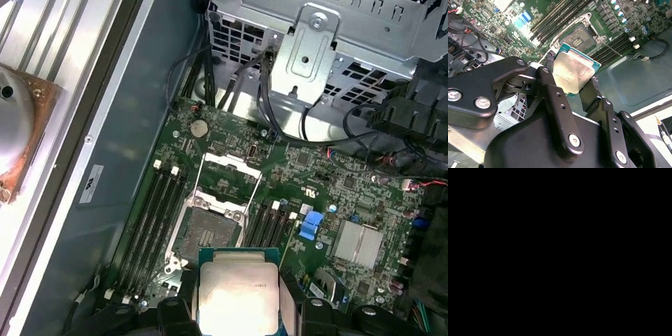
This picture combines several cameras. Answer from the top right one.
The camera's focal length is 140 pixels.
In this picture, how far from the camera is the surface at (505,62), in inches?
3.7in.
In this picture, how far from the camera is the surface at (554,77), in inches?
5.8in.
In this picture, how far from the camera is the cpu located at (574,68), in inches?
5.5in.
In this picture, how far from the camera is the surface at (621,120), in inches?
4.3in.
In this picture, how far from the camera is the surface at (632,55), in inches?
11.5in.
